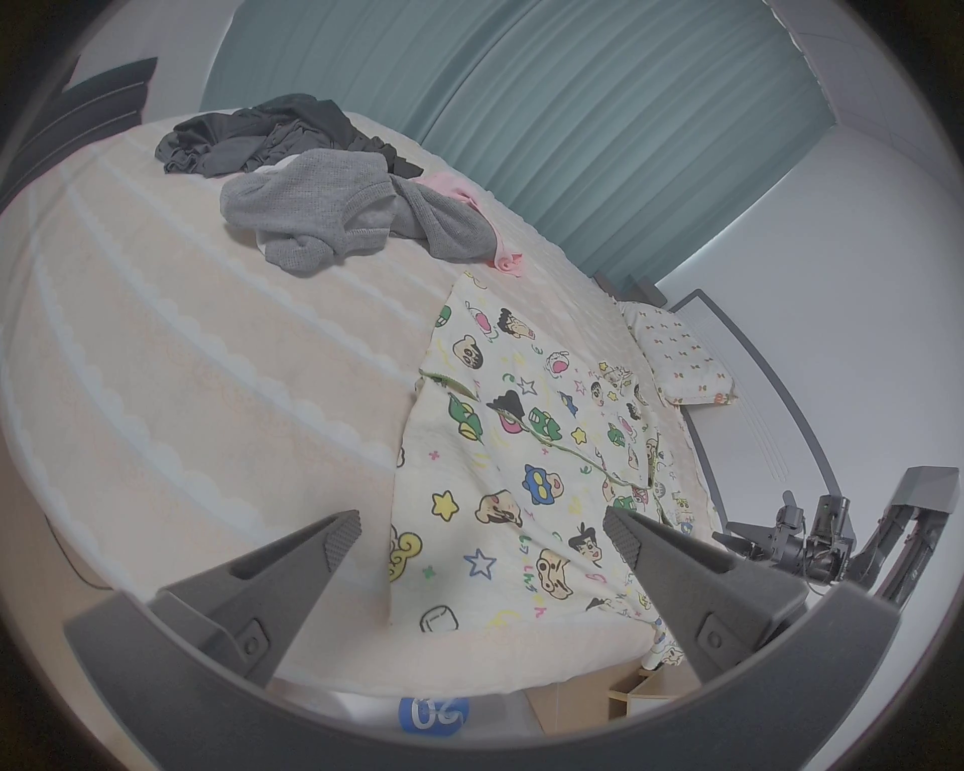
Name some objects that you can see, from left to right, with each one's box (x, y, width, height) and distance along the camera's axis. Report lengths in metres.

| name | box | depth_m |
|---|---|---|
| gray sweater | [220, 149, 276, 125] | 0.200 |
| white cartoon print blanket | [389, 274, 303, 392] | 0.251 |
| pink cloth | [412, 172, 111, 105] | 0.410 |
| white patterned pillow | [618, 302, 117, 103] | 0.877 |

